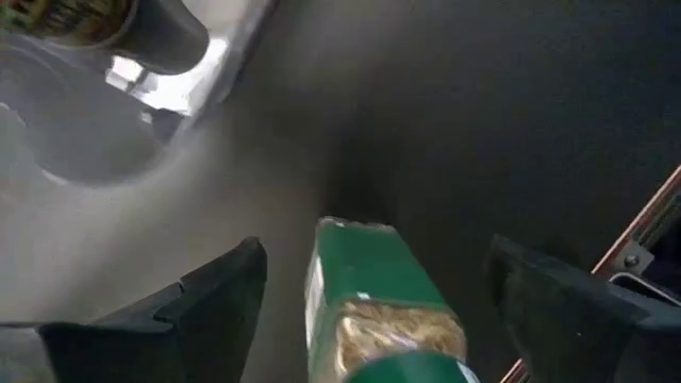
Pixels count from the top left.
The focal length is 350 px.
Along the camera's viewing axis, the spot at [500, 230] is 0.19 m out.
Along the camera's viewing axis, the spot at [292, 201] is 0.17 m out.
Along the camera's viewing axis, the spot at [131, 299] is 0.17 m out.
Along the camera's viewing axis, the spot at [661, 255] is 0.20 m out.
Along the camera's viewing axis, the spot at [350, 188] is 0.17 m out.
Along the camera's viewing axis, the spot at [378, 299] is 0.10 m out.
